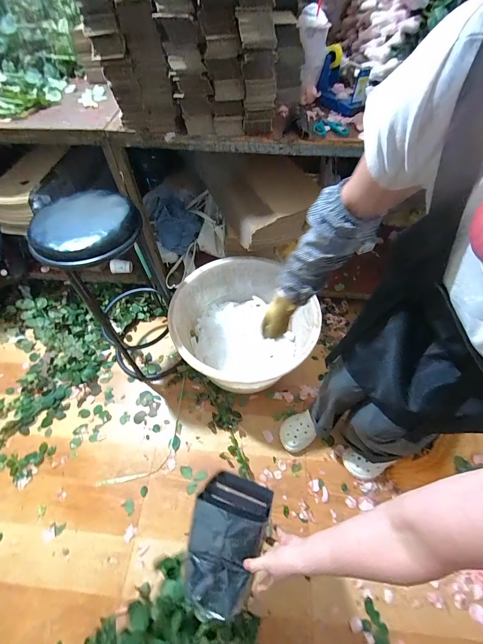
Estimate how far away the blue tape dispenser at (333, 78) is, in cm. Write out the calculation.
Endpoints: (341, 47), (324, 107)
True span ≈ 20.1 cm
Span in pixels = √((341 − 324)² + (107 − 47)²) = 62 px
Focal length ≈ 280 px
Depth = focal length × true span ÷ span in pixels = 280 × 20.1 ÷ 62 = 90.8 cm
